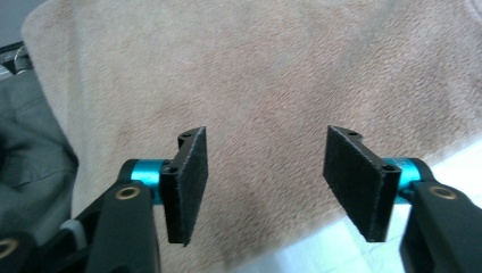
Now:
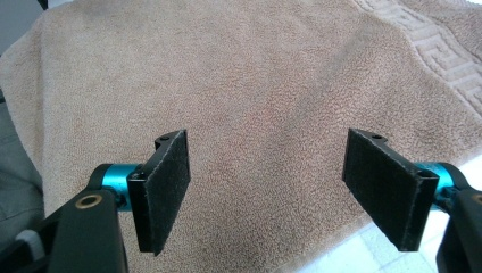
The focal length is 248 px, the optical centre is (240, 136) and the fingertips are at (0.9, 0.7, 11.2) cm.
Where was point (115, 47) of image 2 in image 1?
[147, 6]
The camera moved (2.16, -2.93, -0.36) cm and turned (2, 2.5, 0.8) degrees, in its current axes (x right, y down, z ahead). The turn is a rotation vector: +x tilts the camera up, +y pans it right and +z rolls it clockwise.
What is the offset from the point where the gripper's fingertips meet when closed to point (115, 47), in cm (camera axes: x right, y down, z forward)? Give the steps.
Match in image 1: (147, 6)
Lens distortion: small
Corrected for the turn = (147, 6) rotated by (-2, -2.5, -0.8) degrees = (134, 16)
Disparity in y = 16 − 47 = -31 px
Pixels from centre = 16 − 136 = -120 px
Depth = (focal length × move down − pixels from centre × move ahead) ÷ disparity = (248 × (-2.93) − (-120) × (-0.36)) ÷ (-31) = (-726.64 − 43.2) ÷ (-31) = -769.84 ÷ (-31) = 24.8 cm
Right of the camera = (x − centre x) × depth ÷ focal length = (115 − 240) × 24.8 ÷ 248 = -12.5 cm
Down from the camera = (y − centre y) × depth ÷ focal length = (47 − 136) × 24.8 ÷ 248 = -8.9 cm
Offset = (right, down, depth) − fingertips = (-12.5, -8.9, 24.8) − (0.9, 0.7, 11.2) = (-13.4, -9.6, 13.6) cm
Between the fingers? no
